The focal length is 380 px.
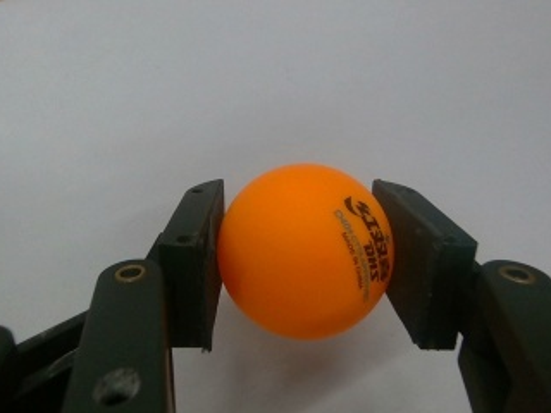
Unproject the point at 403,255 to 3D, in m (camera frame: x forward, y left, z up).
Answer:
(0.087, -0.029, -0.011)

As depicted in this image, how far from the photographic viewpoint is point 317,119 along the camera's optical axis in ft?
0.553

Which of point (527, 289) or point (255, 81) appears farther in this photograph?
point (255, 81)

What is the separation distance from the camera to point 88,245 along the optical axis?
0.130m

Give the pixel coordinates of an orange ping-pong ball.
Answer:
[305, 250]

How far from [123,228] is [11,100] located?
9.5cm

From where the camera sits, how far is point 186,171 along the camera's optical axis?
0.150 meters

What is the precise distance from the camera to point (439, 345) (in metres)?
0.080

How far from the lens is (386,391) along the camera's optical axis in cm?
10.9

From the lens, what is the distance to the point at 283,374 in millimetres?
110

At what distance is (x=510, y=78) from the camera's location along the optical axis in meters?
0.190

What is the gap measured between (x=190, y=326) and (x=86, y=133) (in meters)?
0.118

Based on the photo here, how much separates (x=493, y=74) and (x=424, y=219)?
15.1cm

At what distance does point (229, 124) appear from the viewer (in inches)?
6.49

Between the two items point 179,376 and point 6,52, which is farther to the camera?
point 6,52

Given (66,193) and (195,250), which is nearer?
(195,250)

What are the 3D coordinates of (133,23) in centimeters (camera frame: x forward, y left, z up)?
(20.5, 8.0, 10.3)

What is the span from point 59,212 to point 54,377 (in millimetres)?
92
